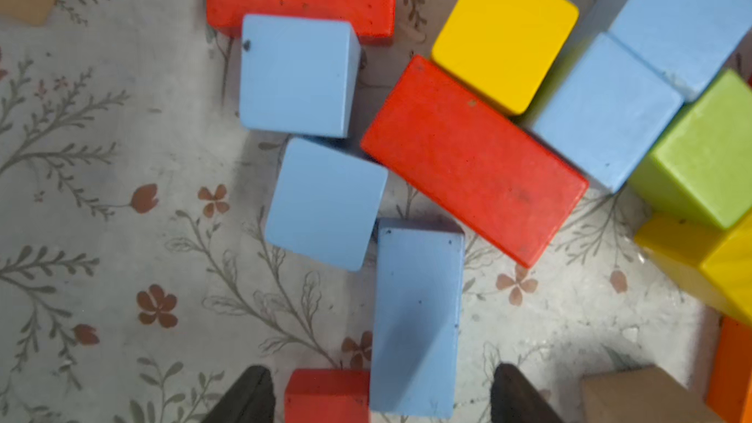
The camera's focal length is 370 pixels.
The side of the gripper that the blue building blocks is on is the left.
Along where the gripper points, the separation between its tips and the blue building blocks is 42 mm.
